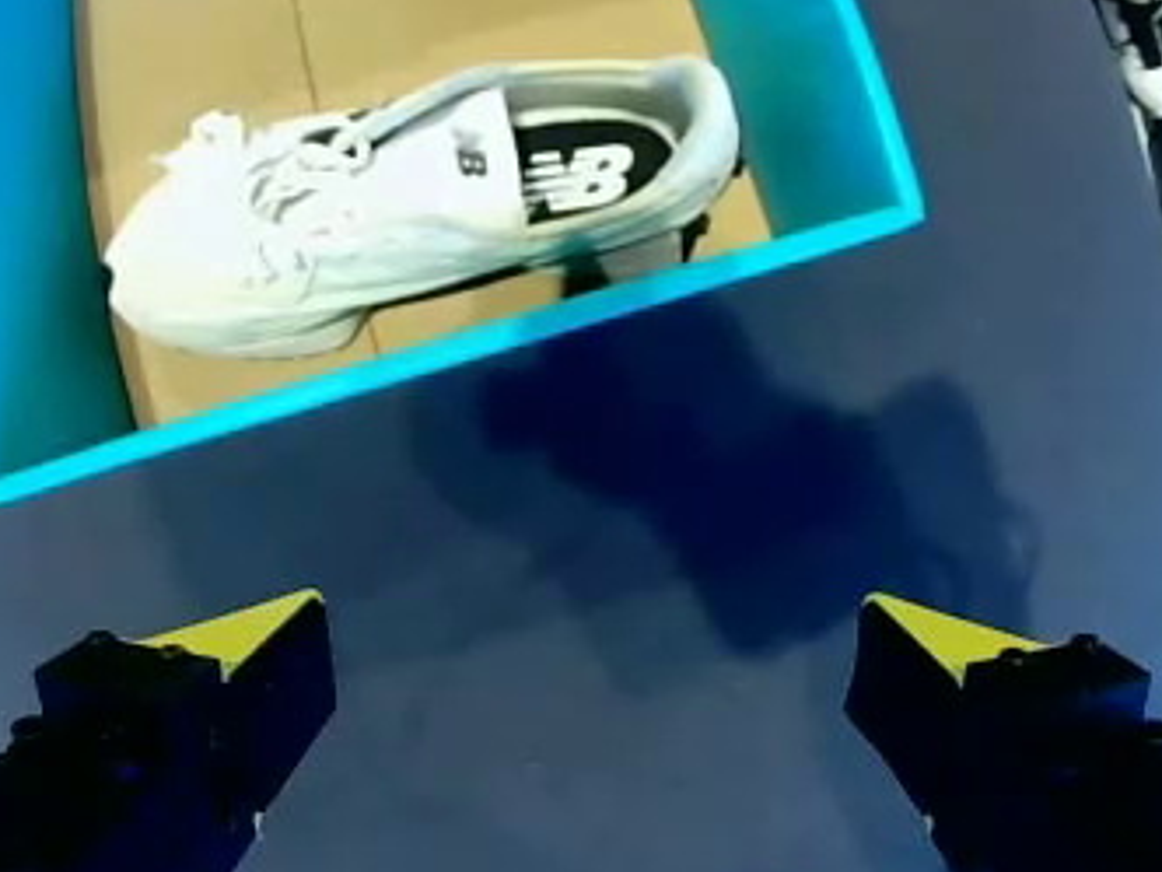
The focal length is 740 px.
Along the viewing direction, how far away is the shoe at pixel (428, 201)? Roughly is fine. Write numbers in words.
Twenty-six centimetres.
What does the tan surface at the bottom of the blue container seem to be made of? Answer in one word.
Cardboard
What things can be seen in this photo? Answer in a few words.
A white shoe, cardboard, a blue bin, gripper jaws and a dark surface
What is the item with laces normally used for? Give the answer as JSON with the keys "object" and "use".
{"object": "shoe", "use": "wearing on a foot"}
